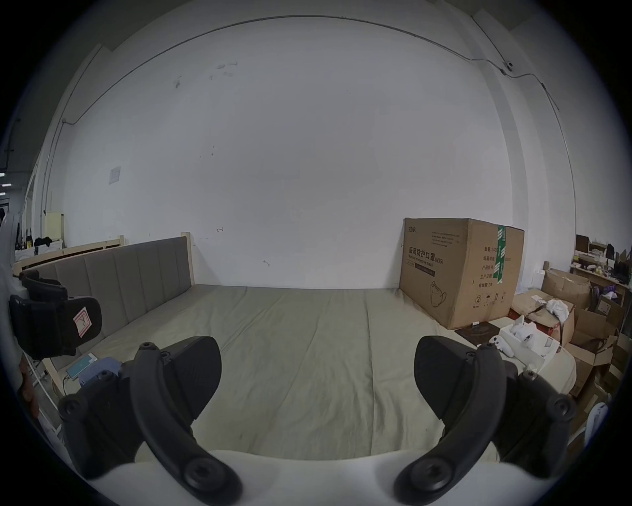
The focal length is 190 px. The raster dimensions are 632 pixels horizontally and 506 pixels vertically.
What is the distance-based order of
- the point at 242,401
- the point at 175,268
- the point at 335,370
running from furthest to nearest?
1. the point at 175,268
2. the point at 335,370
3. the point at 242,401

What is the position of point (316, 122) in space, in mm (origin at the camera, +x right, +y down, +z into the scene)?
(5, -869, 1048)

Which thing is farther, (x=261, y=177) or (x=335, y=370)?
(x=261, y=177)

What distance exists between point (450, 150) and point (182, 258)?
211.6 cm

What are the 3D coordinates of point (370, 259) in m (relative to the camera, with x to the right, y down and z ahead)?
(0.368, 0.039, 1.214)

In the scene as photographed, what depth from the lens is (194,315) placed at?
742 mm

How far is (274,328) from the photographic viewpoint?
28.20 inches

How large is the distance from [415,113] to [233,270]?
1777 mm

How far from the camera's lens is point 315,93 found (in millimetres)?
1005

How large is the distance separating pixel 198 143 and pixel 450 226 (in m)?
1.654

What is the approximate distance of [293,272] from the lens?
1.210 metres

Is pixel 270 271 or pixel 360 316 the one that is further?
pixel 270 271

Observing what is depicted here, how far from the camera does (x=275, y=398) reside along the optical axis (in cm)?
37.2

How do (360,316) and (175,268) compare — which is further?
(175,268)

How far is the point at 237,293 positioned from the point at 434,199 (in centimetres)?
148.2

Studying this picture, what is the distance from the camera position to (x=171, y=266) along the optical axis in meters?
0.923

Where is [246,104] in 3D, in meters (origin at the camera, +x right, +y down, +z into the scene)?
(-0.501, -1.068, 1.004)

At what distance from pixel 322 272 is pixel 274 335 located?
621 mm

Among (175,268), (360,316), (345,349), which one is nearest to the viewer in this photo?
(345,349)

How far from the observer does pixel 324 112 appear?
1.034 meters

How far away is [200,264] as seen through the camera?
1.182 m

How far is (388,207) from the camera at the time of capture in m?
1.157

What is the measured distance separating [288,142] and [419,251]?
41.75 inches
